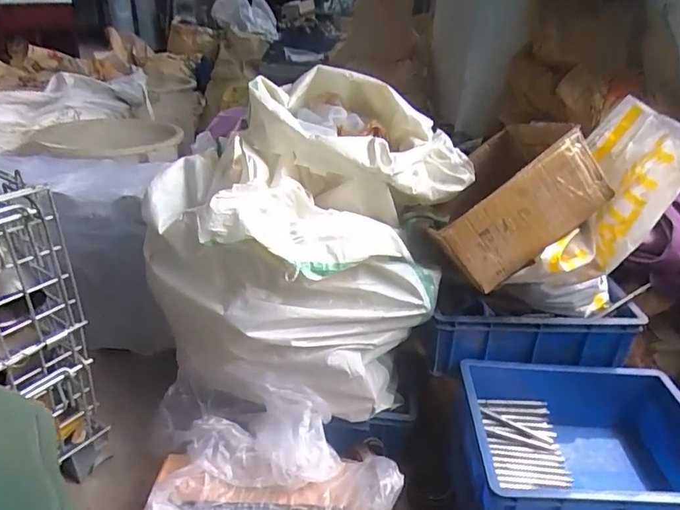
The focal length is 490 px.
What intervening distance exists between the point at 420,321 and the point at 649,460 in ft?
1.774

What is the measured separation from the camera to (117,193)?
3.795ft

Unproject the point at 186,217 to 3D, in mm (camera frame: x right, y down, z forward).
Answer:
(-273, -67, 879)

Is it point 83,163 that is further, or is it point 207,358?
point 83,163

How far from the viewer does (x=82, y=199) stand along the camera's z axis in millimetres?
1138

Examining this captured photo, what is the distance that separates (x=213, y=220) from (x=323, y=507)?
51.3 cm

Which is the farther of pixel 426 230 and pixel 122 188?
pixel 122 188

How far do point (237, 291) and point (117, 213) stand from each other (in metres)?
0.474

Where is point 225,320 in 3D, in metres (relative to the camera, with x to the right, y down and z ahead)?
(-0.201, 0.115, 0.868)

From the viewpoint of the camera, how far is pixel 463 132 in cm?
167.3

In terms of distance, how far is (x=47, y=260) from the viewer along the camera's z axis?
2.506ft

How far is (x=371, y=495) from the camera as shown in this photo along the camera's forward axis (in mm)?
817

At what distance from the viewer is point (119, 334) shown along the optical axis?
50.38 inches

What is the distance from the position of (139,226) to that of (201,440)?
21.48 inches

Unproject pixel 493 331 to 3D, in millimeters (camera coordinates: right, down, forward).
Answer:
(285, 142, 904)

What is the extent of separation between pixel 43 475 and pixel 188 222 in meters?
0.628

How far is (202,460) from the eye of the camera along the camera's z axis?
0.874 m

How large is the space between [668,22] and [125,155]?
1470 mm

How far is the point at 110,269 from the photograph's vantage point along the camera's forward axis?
1.190m

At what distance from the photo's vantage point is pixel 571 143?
0.779 m

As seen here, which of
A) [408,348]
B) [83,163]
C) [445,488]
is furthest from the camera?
[83,163]

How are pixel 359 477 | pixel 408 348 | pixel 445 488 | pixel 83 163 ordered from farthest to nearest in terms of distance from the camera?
1. pixel 83 163
2. pixel 408 348
3. pixel 445 488
4. pixel 359 477

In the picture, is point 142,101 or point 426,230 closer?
point 426,230
